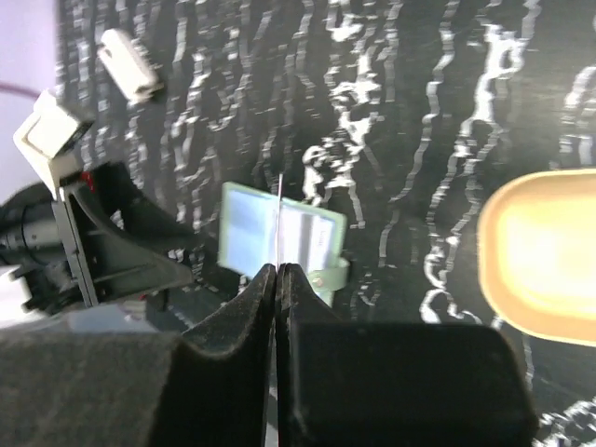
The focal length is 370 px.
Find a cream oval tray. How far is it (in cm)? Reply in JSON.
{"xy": [536, 223], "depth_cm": 24.9}
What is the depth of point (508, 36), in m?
0.243
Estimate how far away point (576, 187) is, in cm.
23.0
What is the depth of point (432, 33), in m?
0.270
